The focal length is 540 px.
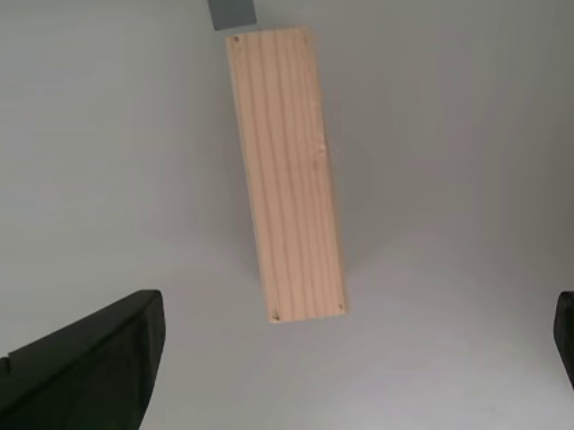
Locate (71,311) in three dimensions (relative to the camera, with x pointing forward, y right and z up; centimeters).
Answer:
(29.2, -11.4, -5.2)

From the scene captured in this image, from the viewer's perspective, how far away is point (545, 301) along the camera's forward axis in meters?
0.286

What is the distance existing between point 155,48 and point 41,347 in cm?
23.0

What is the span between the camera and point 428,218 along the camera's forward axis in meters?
0.285

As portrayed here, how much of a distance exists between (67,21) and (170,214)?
111 millimetres

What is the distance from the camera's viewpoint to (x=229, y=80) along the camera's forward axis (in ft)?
0.924

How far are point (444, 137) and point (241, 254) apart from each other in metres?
0.123

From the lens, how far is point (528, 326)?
28.7cm

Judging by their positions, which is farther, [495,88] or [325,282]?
[495,88]

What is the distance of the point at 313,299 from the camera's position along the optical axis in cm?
23.0

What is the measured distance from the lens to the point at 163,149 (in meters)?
0.286

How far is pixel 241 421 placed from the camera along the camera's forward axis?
294 millimetres

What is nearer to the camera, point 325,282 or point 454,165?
point 325,282

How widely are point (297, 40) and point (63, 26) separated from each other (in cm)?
13.6

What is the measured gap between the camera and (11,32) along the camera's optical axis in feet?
0.929

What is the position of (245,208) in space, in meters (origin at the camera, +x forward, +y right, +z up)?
(0.286, -0.021, 0.003)

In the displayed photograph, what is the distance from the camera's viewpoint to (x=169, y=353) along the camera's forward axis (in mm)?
292

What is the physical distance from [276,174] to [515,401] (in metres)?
0.188

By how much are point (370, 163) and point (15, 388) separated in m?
0.236

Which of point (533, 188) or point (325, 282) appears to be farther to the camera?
point (533, 188)

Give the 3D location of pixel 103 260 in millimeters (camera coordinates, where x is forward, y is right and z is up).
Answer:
(290, -97, -24)
